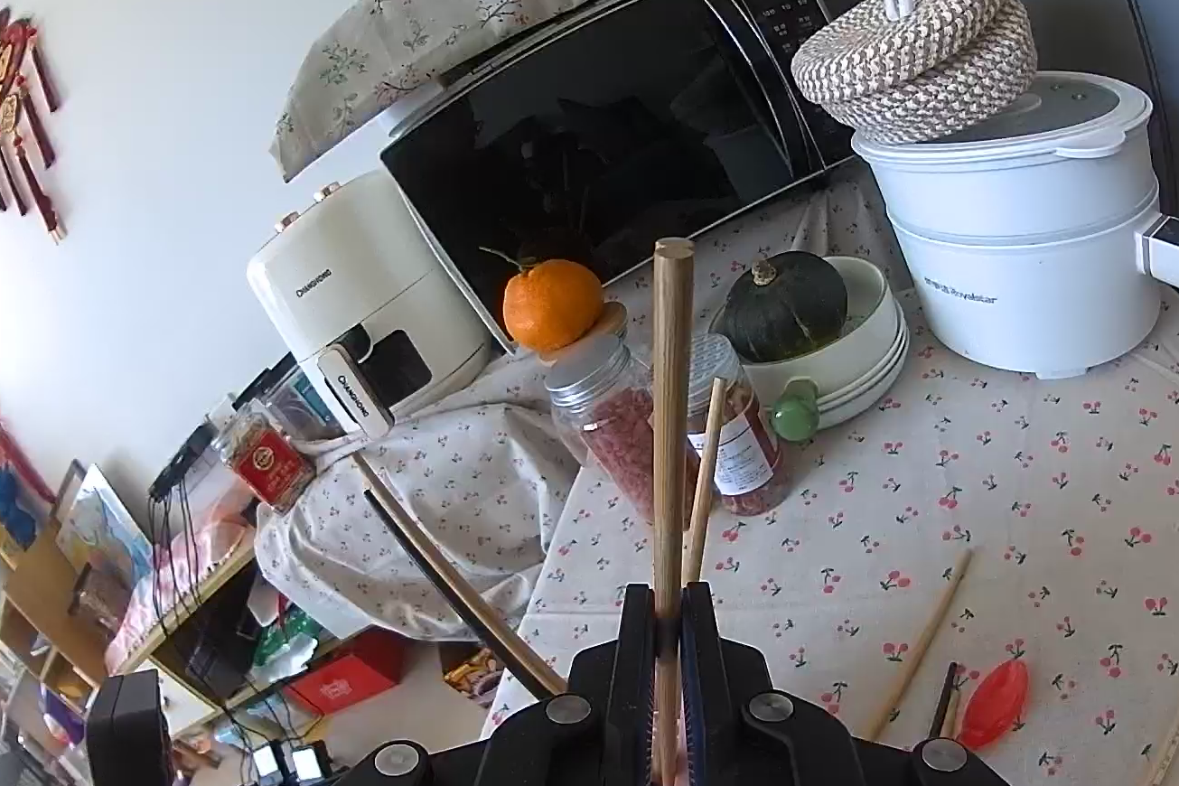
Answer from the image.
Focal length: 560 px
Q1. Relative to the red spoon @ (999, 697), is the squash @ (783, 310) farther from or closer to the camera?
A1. Farther

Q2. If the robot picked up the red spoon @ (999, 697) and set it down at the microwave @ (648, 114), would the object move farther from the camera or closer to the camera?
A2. Farther

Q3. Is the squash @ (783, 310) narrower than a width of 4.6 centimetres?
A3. No

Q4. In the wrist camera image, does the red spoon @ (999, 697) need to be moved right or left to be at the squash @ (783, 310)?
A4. Left

